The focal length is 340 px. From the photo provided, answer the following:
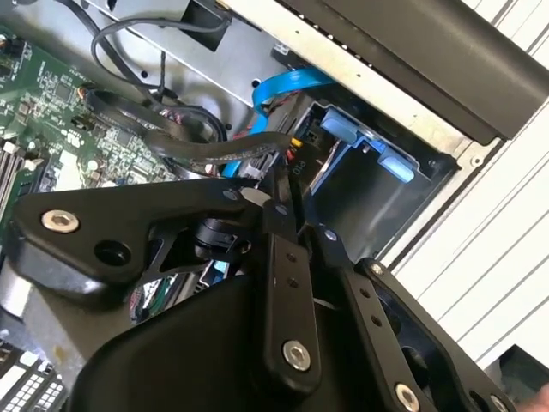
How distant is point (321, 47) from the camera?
127mm

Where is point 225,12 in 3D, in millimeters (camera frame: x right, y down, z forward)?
(-26, -104, 182)

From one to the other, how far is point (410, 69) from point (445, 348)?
9.7cm

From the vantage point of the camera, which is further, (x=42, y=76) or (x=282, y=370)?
(x=42, y=76)

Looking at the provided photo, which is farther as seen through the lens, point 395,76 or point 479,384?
point 395,76

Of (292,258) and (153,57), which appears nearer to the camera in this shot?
(292,258)

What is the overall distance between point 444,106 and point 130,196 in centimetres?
11.9

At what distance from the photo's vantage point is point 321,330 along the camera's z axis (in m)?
0.084

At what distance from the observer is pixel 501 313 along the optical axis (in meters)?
0.368

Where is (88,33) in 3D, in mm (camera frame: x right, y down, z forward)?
(-152, -141, 277)

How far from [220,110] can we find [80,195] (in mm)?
227

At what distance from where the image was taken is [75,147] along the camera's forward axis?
0.299 metres

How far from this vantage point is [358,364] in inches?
2.90

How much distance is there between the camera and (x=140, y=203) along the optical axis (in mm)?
86

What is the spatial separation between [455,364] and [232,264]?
6.7 cm

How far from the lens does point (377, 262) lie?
121mm

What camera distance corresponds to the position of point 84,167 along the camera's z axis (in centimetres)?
30.6

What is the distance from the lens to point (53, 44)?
0.281 meters

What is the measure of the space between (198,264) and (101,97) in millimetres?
209

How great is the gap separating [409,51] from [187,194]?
96 millimetres

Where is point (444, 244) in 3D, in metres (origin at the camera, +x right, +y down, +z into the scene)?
(0.171, 0.040, 0.338)

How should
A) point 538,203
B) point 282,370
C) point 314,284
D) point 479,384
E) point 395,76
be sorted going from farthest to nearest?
point 538,203 > point 395,76 > point 314,284 > point 479,384 > point 282,370

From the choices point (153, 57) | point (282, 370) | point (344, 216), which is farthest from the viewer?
point (153, 57)
